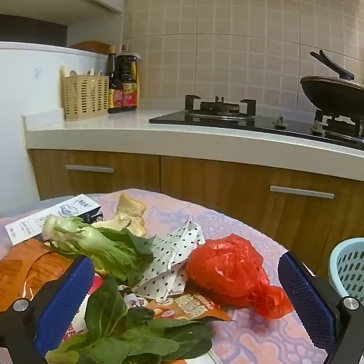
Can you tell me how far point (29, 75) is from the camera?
478 millimetres

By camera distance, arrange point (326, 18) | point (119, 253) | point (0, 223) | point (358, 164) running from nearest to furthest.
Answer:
point (119, 253), point (0, 223), point (358, 164), point (326, 18)

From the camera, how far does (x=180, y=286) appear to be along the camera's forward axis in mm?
192

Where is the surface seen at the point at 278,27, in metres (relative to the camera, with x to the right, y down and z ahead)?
(0.400, -0.656, 0.742)

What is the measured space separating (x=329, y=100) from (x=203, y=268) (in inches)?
24.81

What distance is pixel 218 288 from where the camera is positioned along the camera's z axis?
0.172 metres

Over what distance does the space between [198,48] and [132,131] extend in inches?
25.70

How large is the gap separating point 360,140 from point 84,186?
77.9cm

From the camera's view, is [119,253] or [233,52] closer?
[119,253]

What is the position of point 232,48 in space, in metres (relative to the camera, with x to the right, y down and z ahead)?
(0.207, -0.563, 0.830)

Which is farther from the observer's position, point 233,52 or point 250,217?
point 233,52

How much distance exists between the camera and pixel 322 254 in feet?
1.491

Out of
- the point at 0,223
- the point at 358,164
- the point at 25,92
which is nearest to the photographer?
the point at 0,223

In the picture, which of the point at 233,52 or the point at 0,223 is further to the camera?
the point at 233,52

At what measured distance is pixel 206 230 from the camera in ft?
1.011

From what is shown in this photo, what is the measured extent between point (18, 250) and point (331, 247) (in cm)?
58.2

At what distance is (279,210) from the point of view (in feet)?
1.457

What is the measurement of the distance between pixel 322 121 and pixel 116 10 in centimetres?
98.2

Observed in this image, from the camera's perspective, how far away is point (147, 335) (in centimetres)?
10.8

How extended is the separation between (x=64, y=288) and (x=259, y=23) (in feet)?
3.462

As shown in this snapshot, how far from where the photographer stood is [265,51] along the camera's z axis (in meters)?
0.800

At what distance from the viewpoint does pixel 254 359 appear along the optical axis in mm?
136

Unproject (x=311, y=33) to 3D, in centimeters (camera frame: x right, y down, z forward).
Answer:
(54.5, -64.6, 70.8)
